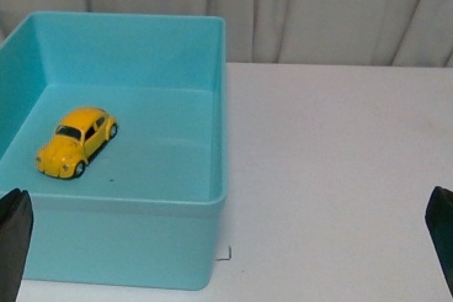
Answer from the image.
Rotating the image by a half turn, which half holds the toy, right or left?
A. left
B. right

B

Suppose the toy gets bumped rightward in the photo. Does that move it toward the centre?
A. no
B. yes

B

